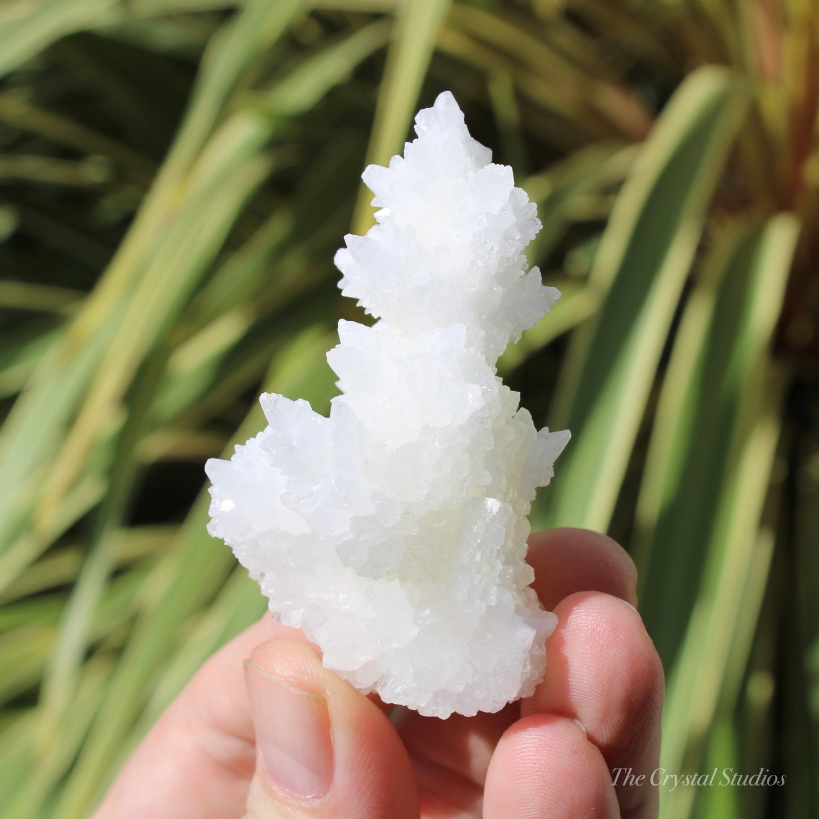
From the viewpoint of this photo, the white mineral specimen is 14.1cm away.
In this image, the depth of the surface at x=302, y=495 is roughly 14.0cm.
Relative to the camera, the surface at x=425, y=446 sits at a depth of 14.0cm.
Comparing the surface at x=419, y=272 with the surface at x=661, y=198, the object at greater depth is the surface at x=661, y=198.
